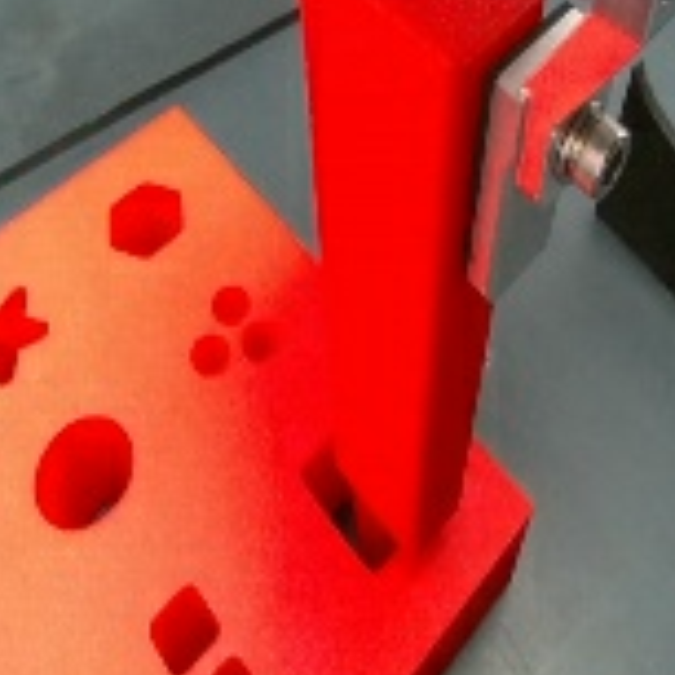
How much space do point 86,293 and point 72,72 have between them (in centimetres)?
15.5

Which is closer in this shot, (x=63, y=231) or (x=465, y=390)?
(x=465, y=390)

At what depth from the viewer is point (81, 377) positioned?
0.281m

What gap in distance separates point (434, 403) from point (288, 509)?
9.5 cm

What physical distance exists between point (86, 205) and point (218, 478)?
129 mm

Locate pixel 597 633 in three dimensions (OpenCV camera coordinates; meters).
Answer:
(0.105, 0.090, 0.275)

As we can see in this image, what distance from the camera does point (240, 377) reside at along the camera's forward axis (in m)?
0.278

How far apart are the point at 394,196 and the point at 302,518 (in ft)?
0.420

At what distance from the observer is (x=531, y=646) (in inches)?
10.80

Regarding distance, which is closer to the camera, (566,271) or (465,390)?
(465,390)

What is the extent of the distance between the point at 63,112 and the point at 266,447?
0.235 meters

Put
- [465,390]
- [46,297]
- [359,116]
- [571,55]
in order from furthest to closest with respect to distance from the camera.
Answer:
1. [46,297]
2. [465,390]
3. [359,116]
4. [571,55]

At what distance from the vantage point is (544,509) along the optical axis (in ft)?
0.985

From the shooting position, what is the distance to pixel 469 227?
0.140m

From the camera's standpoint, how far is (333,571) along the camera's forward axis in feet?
0.788

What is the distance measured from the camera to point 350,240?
16.5 centimetres

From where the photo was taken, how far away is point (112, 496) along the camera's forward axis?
1.014 ft

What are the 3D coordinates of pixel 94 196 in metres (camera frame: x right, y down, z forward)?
(-0.112, -0.049, 0.325)

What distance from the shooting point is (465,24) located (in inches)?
4.74

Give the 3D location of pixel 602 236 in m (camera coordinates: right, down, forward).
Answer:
(0.145, -0.042, 0.369)

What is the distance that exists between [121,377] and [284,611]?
0.325ft

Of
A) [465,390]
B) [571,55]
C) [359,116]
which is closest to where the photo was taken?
[571,55]

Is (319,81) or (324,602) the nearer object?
(319,81)
